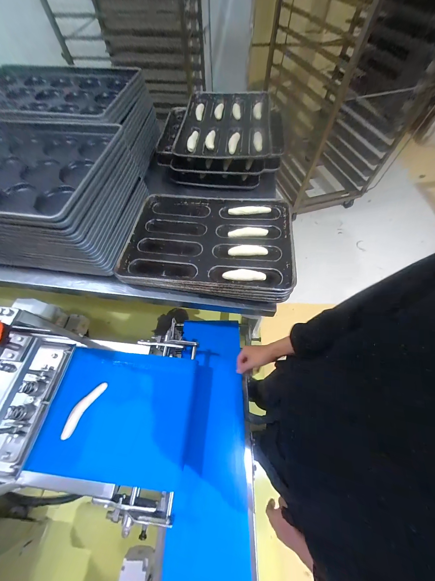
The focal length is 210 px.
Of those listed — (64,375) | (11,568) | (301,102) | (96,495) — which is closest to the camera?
(96,495)

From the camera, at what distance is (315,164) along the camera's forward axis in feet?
5.347

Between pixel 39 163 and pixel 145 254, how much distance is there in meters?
0.385

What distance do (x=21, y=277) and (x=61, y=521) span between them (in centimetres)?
131.8

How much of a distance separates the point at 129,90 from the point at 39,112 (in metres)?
0.327

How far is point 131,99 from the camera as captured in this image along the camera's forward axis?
0.786 m

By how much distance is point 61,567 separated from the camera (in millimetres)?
1009

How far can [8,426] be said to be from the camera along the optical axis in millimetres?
502

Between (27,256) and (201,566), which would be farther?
(201,566)

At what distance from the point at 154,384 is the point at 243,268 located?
0.437 meters

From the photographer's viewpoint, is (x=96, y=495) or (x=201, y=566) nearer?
(x=96, y=495)

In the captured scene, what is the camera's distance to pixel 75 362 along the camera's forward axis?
0.616 metres

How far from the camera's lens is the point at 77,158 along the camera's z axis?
1.972ft

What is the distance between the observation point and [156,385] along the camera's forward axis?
0.627 metres

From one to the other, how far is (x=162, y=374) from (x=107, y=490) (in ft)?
0.945

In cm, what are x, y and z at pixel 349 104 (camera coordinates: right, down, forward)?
(106.8, -149.5, 167.8)

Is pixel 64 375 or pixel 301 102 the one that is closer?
pixel 64 375

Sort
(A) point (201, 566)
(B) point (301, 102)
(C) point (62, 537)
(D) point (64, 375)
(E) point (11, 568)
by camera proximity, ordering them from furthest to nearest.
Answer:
1. (B) point (301, 102)
2. (C) point (62, 537)
3. (E) point (11, 568)
4. (A) point (201, 566)
5. (D) point (64, 375)

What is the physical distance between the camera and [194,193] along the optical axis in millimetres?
953

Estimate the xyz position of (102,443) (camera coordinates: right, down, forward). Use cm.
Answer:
(-29.8, 39.4, 53.8)

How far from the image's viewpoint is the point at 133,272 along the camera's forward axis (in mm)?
640

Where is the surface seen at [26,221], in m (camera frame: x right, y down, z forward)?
(-0.440, -0.160, 0.480)

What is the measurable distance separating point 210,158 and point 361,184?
1.809 m
